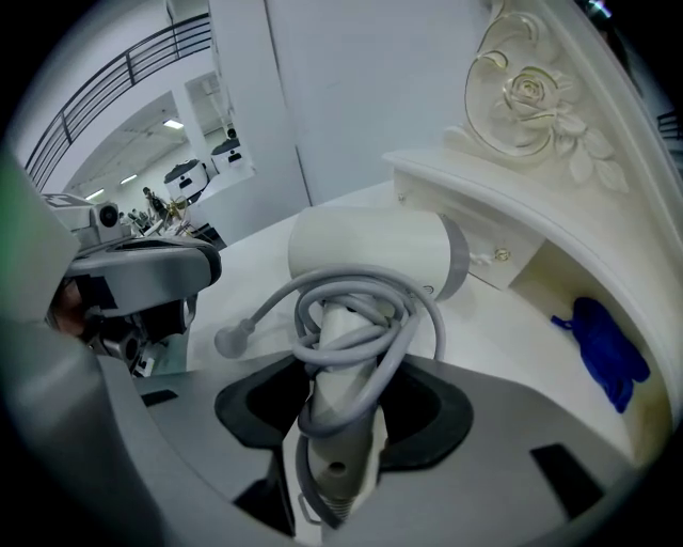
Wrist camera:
need distance the surface at (311,356) to the surface at (462,309) About 13.5 cm, straight-line.
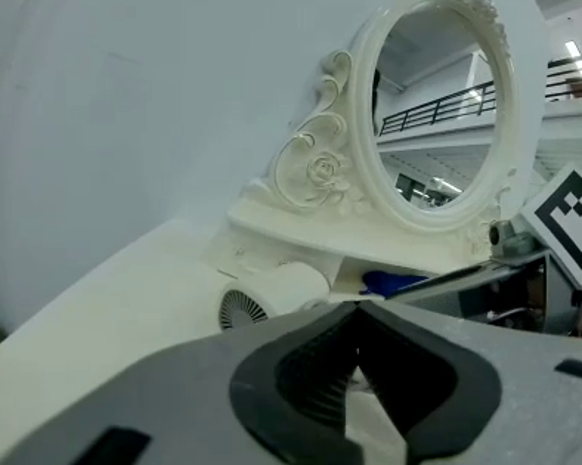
need distance the surface at (244,272) to the surface at (520,67) About 97.8 cm, straight-line.
